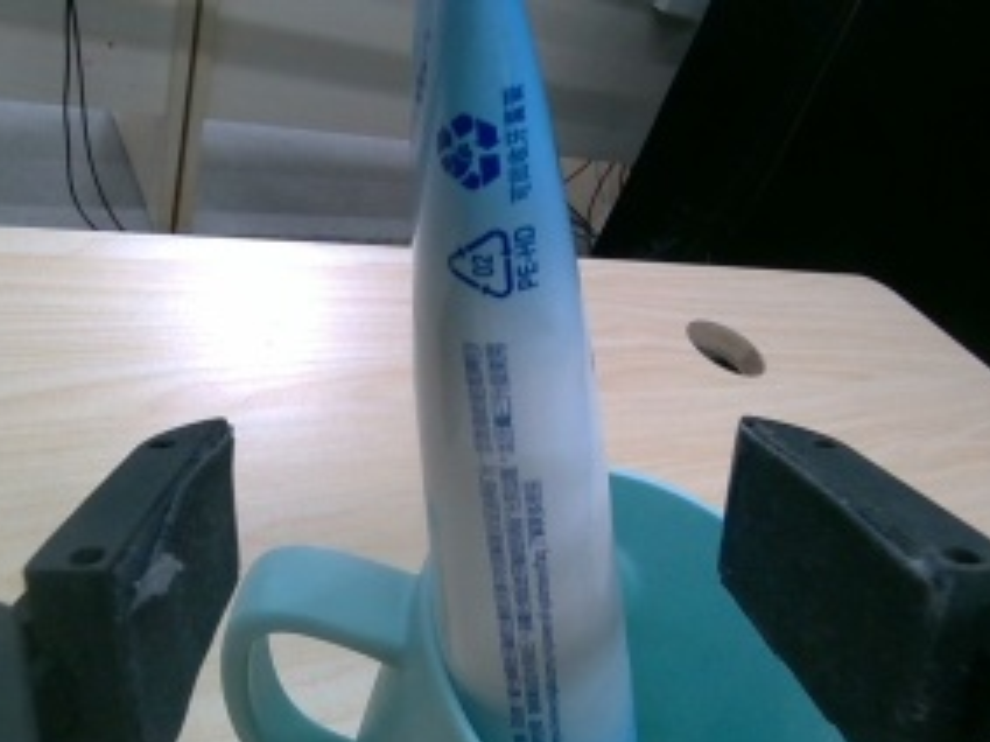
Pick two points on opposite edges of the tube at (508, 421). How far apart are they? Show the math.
Real size ≈ 2.0 cm
Edge pixels: (421, 432), (595, 411)
Size in pixels = sqrt((595 - 421)^2 + (432 - 411)^2) = 175 px
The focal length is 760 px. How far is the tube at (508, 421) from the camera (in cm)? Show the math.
Distance from the camera = focal length * real size / size in pixels = 760 * 2.0 / 175 = 8.7 cm
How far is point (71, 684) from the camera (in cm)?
6.9
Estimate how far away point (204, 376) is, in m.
0.292
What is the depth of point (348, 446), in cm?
28.9
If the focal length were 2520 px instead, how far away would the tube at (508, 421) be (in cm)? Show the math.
Distance from the camera = focal length * real size / size in pixels = 2520 * 2.0 / 175 = 28.8 cm
